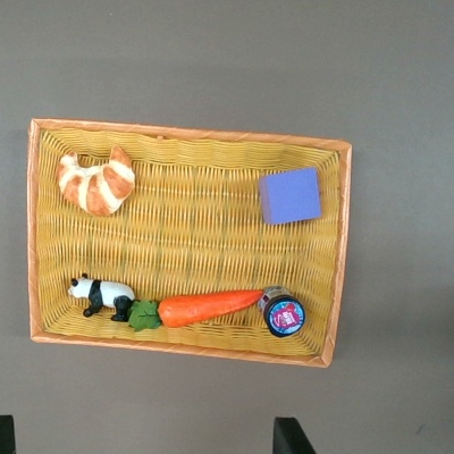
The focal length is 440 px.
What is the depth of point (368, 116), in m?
0.58
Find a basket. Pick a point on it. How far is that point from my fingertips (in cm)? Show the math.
Where the fingertips would meet: at (144, 443), depth ≈ 16.4 cm
Basket: at (188, 233), depth ≈ 60.6 cm
Forward = object depth − fingertip depth = 60.6 − 16.4 = 44.2 cm
Right of the fingertips ≈ 3.4 cm
Down from the fingertips ≈ -12.3 cm
Distance = √(forward² + right² + down²) = √(44.2² + 3.4² + (-12.3)²) = 46.0 cm
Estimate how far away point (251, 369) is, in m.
0.63
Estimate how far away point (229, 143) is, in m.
0.54
